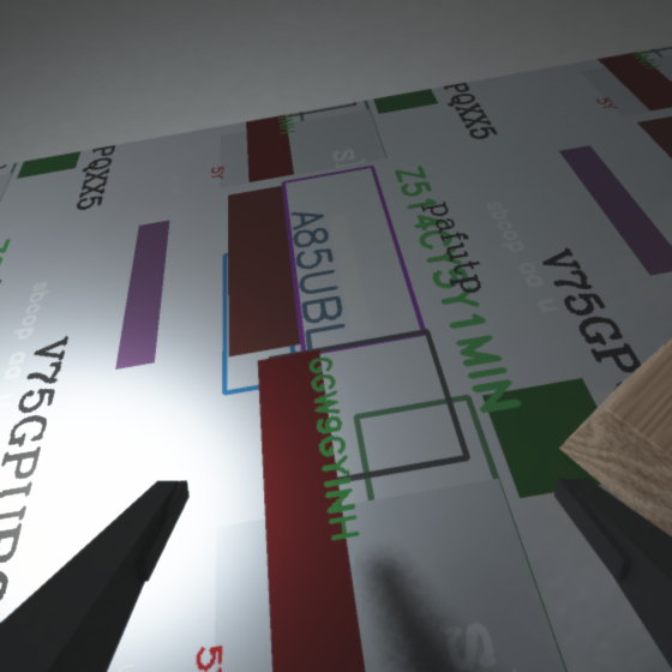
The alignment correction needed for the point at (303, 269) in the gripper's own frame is 2.9 cm left and 3.6 cm up.
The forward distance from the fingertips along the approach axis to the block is 2.3 cm.
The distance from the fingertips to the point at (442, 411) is 8.6 cm.
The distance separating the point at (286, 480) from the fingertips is 7.6 cm.
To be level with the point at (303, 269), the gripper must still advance 15.0 cm.
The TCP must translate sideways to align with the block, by 9.0 cm right.
